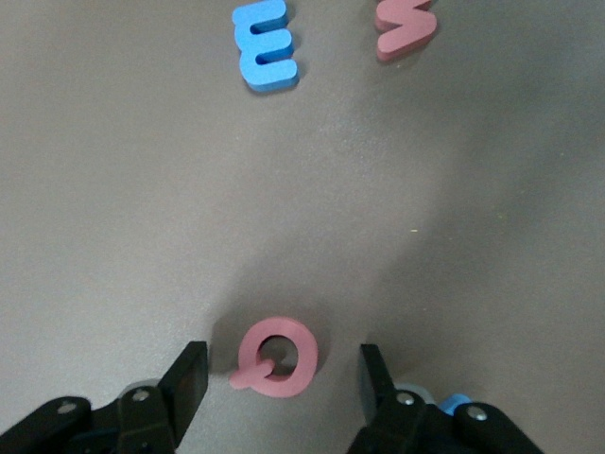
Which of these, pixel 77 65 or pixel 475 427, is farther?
pixel 77 65

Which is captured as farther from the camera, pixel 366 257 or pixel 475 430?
pixel 366 257

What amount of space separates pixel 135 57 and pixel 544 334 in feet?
0.709

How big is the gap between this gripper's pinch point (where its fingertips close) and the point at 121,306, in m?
0.078

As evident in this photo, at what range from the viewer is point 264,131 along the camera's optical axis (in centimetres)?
16.2

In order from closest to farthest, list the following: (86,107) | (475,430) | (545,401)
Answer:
(475,430), (545,401), (86,107)

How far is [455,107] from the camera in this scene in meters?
0.154

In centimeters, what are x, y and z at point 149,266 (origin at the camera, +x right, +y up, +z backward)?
(-7.0, -1.6, -16.5)

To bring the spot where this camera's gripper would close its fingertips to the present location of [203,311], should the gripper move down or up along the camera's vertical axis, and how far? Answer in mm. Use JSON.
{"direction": "up", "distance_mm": 27}

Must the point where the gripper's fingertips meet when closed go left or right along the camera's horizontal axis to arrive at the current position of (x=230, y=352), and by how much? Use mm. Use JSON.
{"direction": "left", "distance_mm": 22}

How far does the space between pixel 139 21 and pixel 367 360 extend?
18.2 cm

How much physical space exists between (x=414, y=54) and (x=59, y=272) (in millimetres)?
188

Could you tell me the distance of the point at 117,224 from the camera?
0.167m

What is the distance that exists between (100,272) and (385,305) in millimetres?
128

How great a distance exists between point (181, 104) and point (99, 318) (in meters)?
0.104

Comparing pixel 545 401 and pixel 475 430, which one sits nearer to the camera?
pixel 475 430

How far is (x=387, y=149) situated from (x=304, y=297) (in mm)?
72

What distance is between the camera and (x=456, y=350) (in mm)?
150

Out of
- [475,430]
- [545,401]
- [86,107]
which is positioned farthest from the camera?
[86,107]

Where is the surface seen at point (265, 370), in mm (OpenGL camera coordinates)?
(-16, -57, -150)

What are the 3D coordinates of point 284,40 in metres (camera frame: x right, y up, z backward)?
(-0.009, 0.081, -0.156)

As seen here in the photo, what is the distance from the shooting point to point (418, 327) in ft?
0.497

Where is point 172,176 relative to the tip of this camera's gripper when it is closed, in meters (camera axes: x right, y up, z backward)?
(-0.050, 0.087, -0.001)

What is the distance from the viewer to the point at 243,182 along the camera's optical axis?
0.531 ft

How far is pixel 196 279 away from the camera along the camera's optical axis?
6.38 inches

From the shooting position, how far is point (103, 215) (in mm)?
168

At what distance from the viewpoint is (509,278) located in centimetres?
14.9
